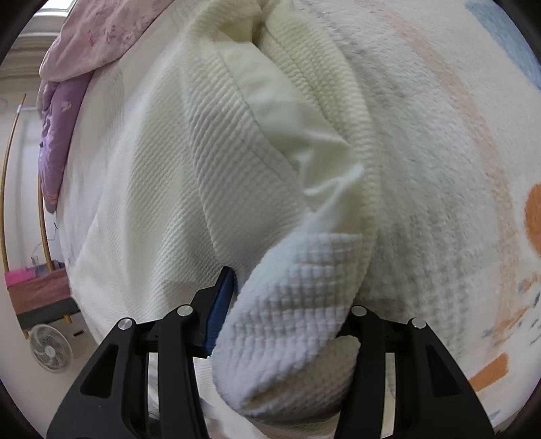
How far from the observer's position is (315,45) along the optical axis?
0.265ft

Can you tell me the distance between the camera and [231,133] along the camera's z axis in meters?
0.077

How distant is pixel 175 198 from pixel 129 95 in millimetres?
161

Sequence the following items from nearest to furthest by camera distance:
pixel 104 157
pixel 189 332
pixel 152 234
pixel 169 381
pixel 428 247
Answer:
pixel 169 381
pixel 189 332
pixel 428 247
pixel 152 234
pixel 104 157

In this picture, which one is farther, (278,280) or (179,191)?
(179,191)

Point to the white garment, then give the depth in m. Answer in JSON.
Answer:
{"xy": [162, 209], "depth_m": 0.119}

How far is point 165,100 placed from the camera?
0.328 ft

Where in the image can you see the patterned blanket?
(449, 162)

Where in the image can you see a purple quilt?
[57,135]

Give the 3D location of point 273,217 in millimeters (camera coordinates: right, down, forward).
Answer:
(1, -1, 85)

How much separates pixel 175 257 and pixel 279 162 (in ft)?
0.285

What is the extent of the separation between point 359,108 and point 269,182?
0.180ft

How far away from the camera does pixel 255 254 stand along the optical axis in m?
0.097

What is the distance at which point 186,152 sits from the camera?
107mm

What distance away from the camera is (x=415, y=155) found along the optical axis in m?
0.091

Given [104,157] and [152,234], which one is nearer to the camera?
[152,234]

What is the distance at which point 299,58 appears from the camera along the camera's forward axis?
8.6 cm

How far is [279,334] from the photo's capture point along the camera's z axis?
5.8 cm

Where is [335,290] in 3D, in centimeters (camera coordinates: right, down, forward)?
(2.1, 2.3, 6.3)

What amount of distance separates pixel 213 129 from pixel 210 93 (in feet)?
0.057

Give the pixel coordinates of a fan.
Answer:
(51, 347)
